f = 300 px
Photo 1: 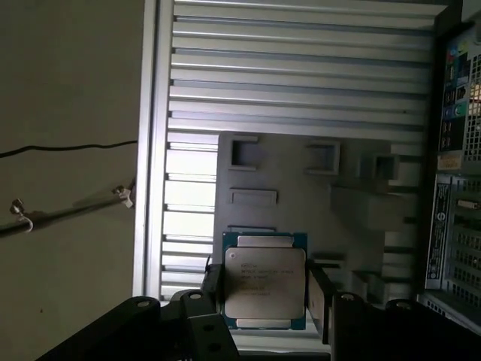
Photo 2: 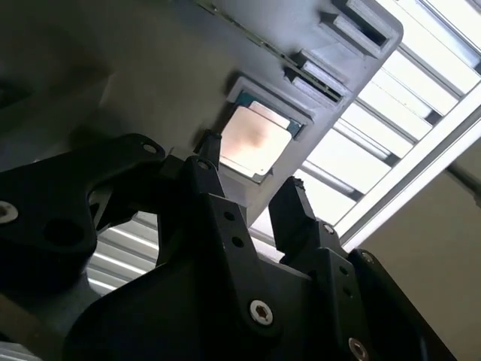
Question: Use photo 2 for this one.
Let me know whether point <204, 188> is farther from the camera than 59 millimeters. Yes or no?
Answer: Yes.

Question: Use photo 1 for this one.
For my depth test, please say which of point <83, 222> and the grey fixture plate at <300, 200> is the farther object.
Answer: point <83, 222>

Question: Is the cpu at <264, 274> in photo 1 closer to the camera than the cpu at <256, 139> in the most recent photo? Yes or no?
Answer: Yes.

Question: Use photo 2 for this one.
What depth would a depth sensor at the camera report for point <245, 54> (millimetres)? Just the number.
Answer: 182

